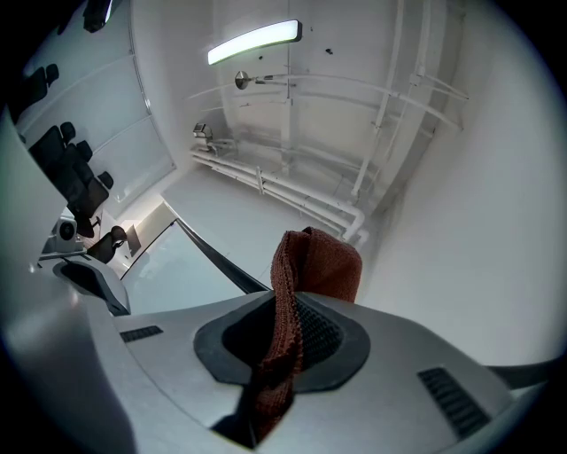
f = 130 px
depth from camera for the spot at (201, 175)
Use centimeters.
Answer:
~246.8 cm
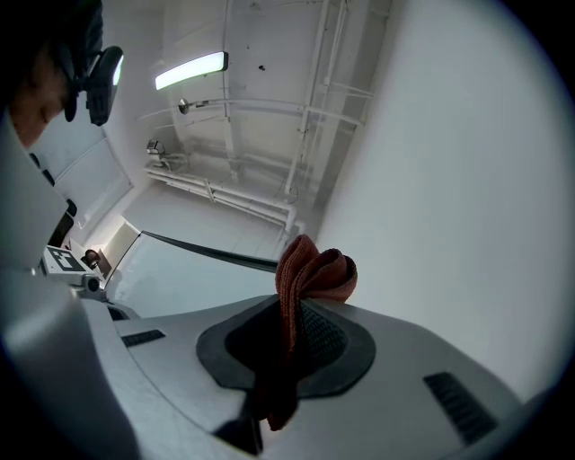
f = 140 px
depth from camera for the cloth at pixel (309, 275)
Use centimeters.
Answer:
~10.7 cm
